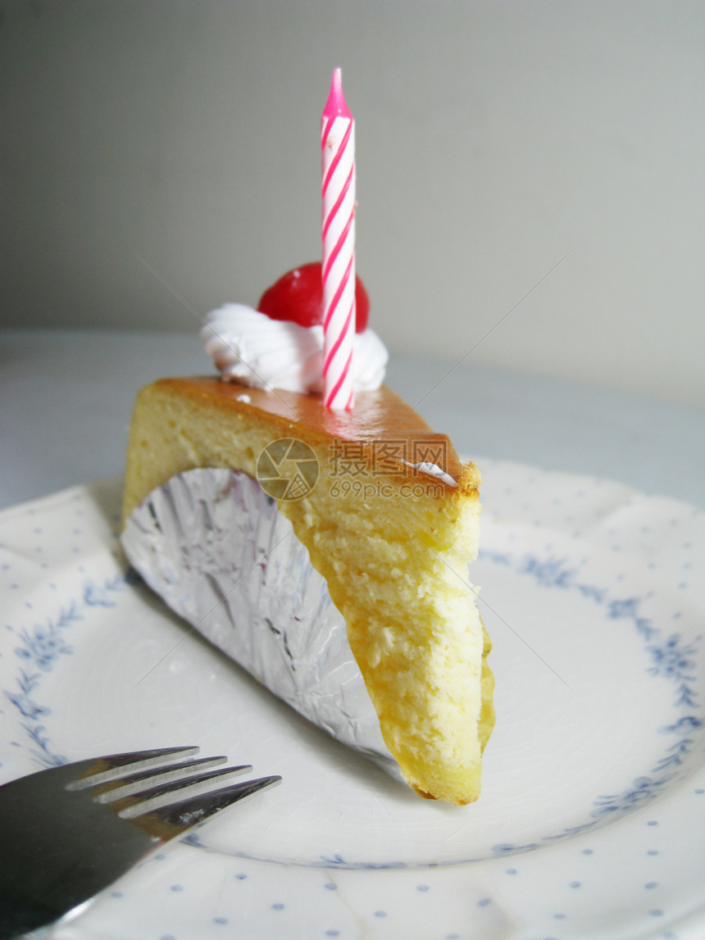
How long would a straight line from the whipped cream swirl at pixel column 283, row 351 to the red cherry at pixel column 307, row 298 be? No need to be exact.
10 millimetres.
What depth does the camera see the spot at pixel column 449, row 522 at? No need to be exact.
147 millimetres.
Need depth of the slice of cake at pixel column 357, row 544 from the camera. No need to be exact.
159 millimetres.
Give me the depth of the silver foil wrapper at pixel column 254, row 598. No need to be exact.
174 millimetres.
